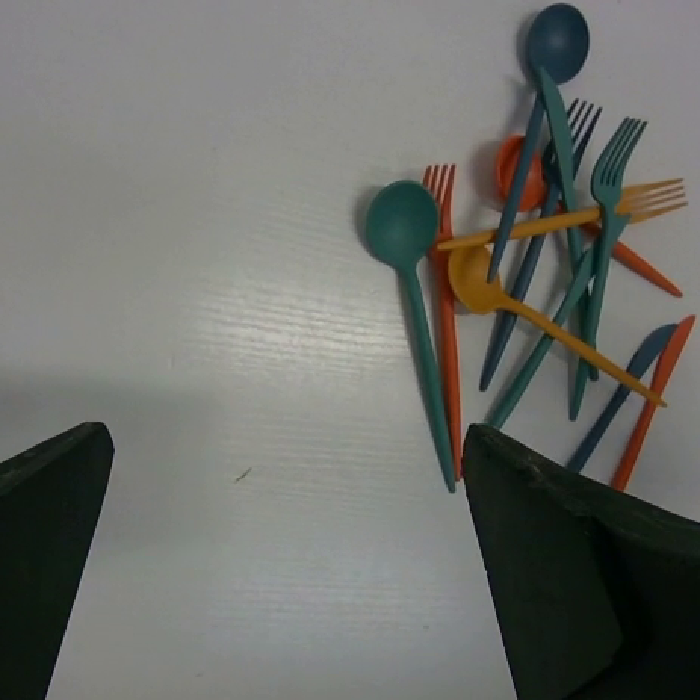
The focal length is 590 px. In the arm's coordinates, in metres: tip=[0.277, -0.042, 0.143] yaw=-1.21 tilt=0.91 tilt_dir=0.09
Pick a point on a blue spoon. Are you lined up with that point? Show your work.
Blue spoon: pixel (659, 336)
Spot straight below the gripper: (195, 399)
Error right in the image ≈ 0.303 m
Error up in the image ≈ 0.034 m
Image right, in the arm's axes = (cos(yaw), sin(yaw)) = (cos(-1.21), sin(-1.21)) = (0.353, -0.936)
Image up, in the arm's axes = (-sin(yaw), cos(yaw)) = (0.936, 0.353)
Move = error right * image right + error up * image up = 0.303 * (0.353, -0.936) + 0.034 * (0.936, 0.353) = (0.139, -0.272) m
New position = tip + move = (0.277, -0.042) + (0.139, -0.272) = (0.416, -0.314) m
Distance to move = sqrt(0.139^2 + (-0.272)^2) = 0.305 m
Lined up (within 0.02 m)? 0.305 >= 0.02, so no
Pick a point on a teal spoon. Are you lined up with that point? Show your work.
Teal spoon: pixel (401, 218)
Spot straight below the gripper: (195, 399)
Error right in the image ≈ 0.105 m
Error up in the image ≈ 0.094 m
Image right, in the arm's axes = (cos(yaw), sin(yaw)) = (cos(-1.21), sin(-1.21)) = (0.353, -0.936)
Image up, in the arm's axes = (-sin(yaw), cos(yaw)) = (0.936, 0.353)
Move = error right * image right + error up * image up = 0.105 * (0.353, -0.936) + 0.094 * (0.936, 0.353) = (0.125, -0.065) m
New position = tip + move = (0.277, -0.042) + (0.125, -0.065) = (0.402, -0.107) m
Distance to move = sqrt(0.125^2 + (-0.065)^2) = 0.141 m
Lined up (within 0.02 m)? 0.141 >= 0.02, so no
